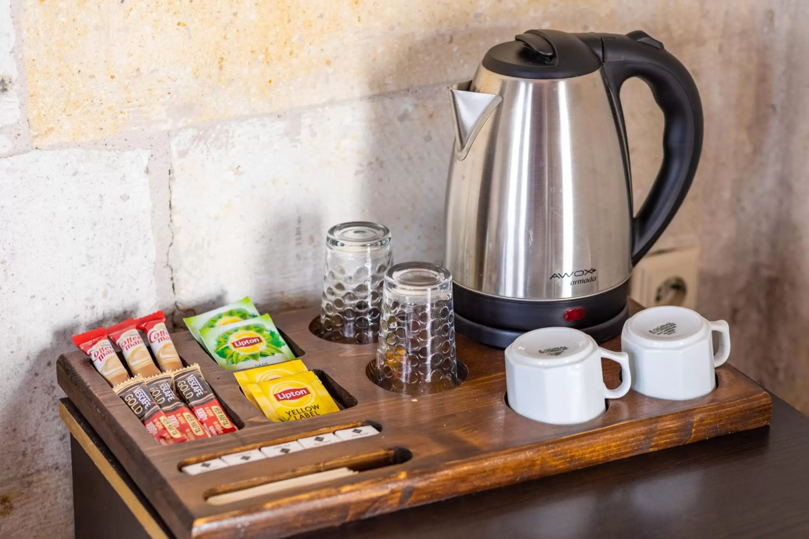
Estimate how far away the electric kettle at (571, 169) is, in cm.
168.0
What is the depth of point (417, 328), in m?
1.652
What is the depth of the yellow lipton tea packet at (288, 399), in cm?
164.3
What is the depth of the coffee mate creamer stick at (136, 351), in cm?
168.1
